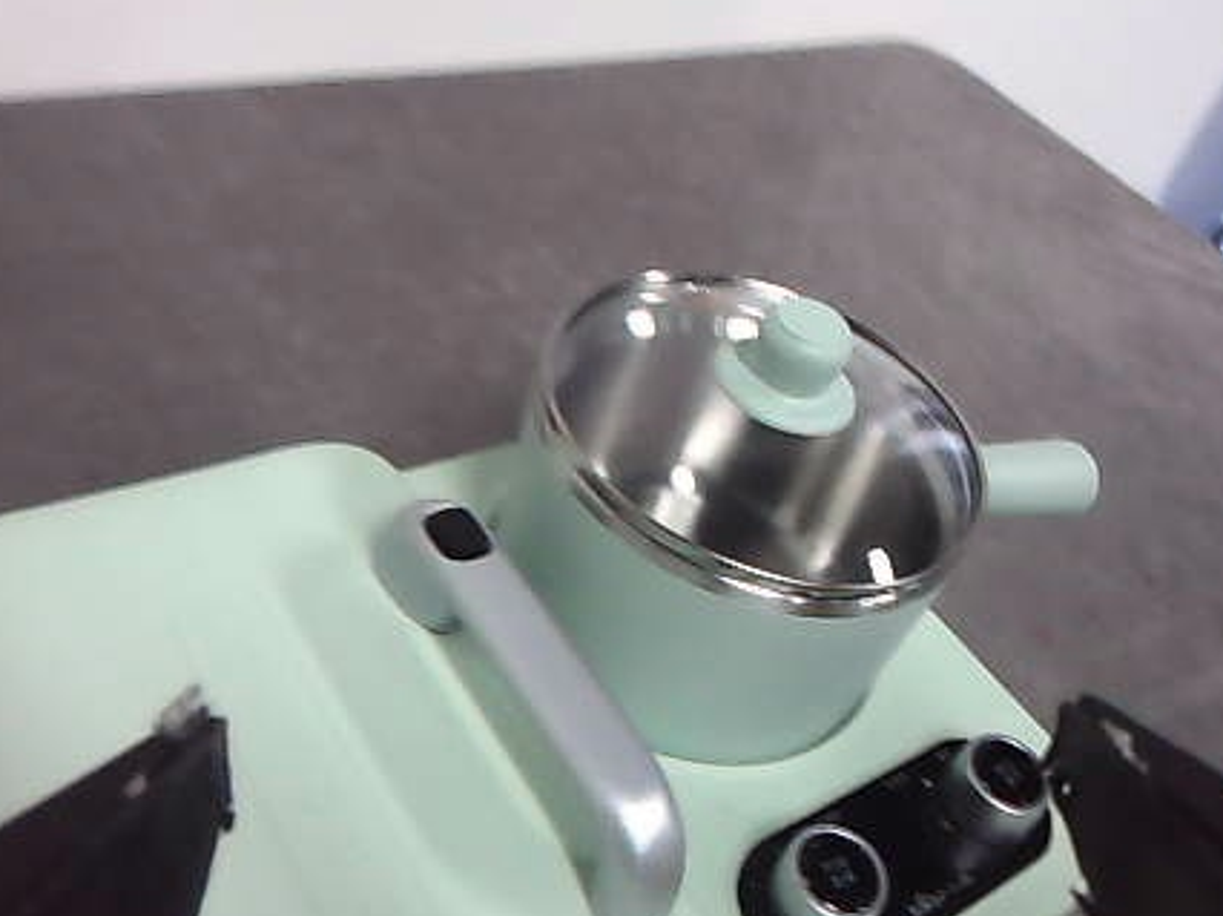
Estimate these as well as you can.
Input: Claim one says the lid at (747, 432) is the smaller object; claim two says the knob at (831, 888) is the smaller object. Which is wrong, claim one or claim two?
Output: Claim one
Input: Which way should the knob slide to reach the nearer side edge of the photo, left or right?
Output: Right
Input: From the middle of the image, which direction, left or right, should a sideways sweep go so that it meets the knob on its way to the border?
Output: Right
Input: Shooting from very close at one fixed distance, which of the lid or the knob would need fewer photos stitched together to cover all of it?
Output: The knob
